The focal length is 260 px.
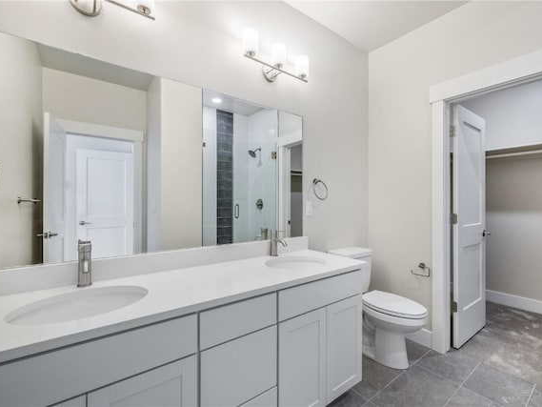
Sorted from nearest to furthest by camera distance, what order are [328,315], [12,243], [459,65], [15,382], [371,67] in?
[15,382] → [12,243] → [328,315] → [459,65] → [371,67]

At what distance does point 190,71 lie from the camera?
4.92ft

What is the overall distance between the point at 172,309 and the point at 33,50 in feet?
4.01

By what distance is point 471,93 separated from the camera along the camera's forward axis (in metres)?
1.86

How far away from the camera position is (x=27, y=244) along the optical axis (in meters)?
1.10

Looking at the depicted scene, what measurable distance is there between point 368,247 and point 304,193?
99 centimetres

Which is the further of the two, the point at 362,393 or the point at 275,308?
the point at 362,393

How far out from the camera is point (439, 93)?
2000 millimetres

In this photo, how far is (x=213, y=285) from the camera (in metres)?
1.14

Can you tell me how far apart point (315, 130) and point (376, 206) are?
0.97m

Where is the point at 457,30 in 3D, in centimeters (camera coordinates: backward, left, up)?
(-193, -141, 130)

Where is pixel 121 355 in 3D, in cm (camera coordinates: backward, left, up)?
(-80, 45, -46)

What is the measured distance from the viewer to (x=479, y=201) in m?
2.29

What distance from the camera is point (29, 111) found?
112 cm

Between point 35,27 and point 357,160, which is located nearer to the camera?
point 35,27

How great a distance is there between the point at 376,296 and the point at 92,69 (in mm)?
2276

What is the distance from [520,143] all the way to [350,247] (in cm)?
214

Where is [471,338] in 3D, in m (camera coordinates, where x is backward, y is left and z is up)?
(-2.18, -1.72, -1.16)

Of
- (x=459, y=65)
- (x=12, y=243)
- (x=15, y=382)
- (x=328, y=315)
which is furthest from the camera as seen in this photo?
(x=459, y=65)

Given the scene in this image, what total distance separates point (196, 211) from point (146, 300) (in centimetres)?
66

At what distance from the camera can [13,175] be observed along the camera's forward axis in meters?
1.07

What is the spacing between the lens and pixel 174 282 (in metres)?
1.18

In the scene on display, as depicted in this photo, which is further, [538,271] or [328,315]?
[538,271]
